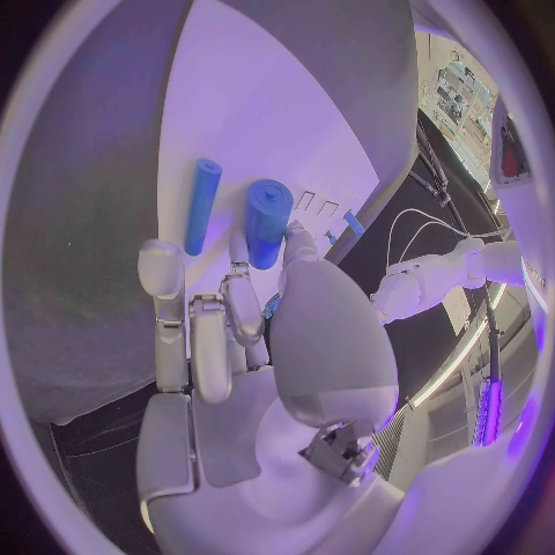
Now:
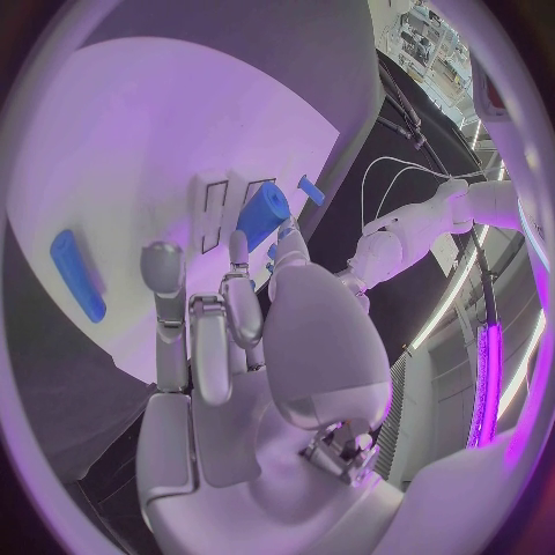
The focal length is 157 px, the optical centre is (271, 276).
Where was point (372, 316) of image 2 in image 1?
hidden
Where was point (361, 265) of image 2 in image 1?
[383, 299]
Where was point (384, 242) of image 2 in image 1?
[405, 282]
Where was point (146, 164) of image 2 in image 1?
[278, 152]
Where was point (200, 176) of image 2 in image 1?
[300, 180]
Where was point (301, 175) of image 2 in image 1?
[348, 208]
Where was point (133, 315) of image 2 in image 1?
[207, 269]
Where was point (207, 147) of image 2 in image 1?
[310, 162]
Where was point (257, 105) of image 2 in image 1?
[341, 146]
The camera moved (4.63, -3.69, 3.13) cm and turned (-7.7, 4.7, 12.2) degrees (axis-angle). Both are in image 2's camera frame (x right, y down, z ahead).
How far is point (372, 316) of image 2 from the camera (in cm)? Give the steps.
In image 1: hidden, so can't triangulate
Depth: about 93.5 cm
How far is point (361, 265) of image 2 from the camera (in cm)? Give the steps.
In image 1: (383, 299)
Lens distortion: too large to triangulate
Depth: about 29.4 cm
